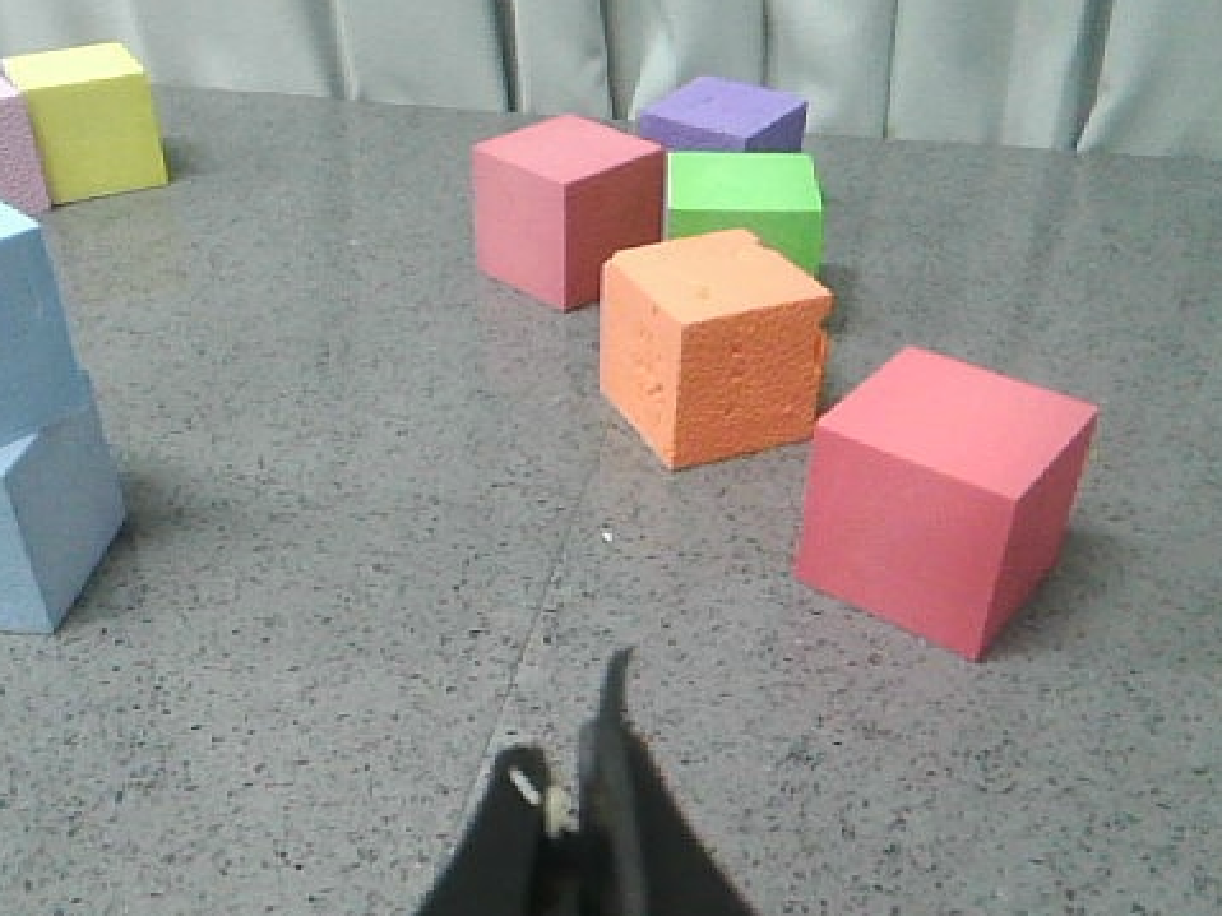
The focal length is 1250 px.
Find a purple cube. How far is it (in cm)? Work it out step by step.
Pixel: (715, 116)
Edges: (641, 112), (804, 115)
Span in pixels = sqrt((804 - 641)^2 + (115 - 112)^2) = 163 px
True span: about 7.7 cm
Depth = focal length * true span / span in pixels = 1250 * 7.7 / 163 = 59.0 cm
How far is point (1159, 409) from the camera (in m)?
0.486
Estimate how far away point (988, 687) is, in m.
0.364
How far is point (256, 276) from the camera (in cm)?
58.6
